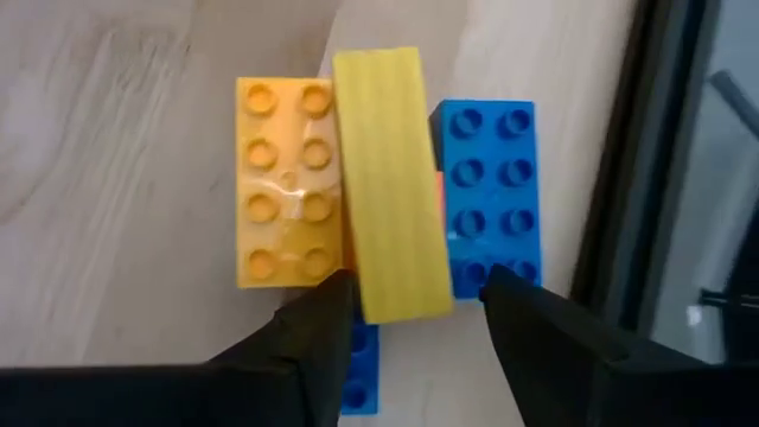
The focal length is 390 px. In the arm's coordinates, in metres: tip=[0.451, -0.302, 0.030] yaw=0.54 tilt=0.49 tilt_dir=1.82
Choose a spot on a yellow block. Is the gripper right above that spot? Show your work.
Yellow block: pixel (386, 147)
Going straight down, the gripper lands at: (417, 280)
Gap right in the picture ≈ -0.012 m
Gap up in the picture ≈ 0.035 m
Picture right, in the arm's axes = (cos(yaw), sin(yaw)) = (cos(0.54), sin(0.54)) = (0.858, 0.514)
Picture up, in the arm's axes = (-sin(yaw), cos(yaw)) = (-0.514, 0.858)
Move = gap right × picture right + gap up × picture up = -0.012 × (0.858, 0.514) + 0.035 × (-0.514, 0.858) = (-0.028, 0.024) m
New position = tip + move = (0.451, -0.302) + (-0.028, 0.024) = (0.423, -0.278) m
Distance to move = √((-0.028)² + 0.024²) = 0.037 m
Lined up (within 0.02 m)? 0.037 ≥ 0.02, so no
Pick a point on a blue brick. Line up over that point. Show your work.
Blue brick: pixel (483, 129)
Going straight down, the gripper lands at: (417, 280)
Gap right in the picture ≈ 0.022 m
Gap up in the picture ≈ 0.046 m
Picture right, in the arm's axes = (cos(yaw), sin(yaw)) = (cos(0.54), sin(0.54)) = (0.858, 0.514)
Picture up, in the arm's axes = (-sin(yaw), cos(yaw)) = (-0.514, 0.858)
Move = gap right × picture right + gap up × picture up = 0.022 × (0.858, 0.514) + 0.046 × (-0.514, 0.858) = (-0.005, 0.051) m
New position = tip + move = (0.451, -0.302) + (-0.005, 0.051) = (0.446, -0.251) m
Distance to move = √((-0.005)² + 0.051²) = 0.051 m
Lined up already (within 0.02 m)? 0.051 ≥ 0.02, so no
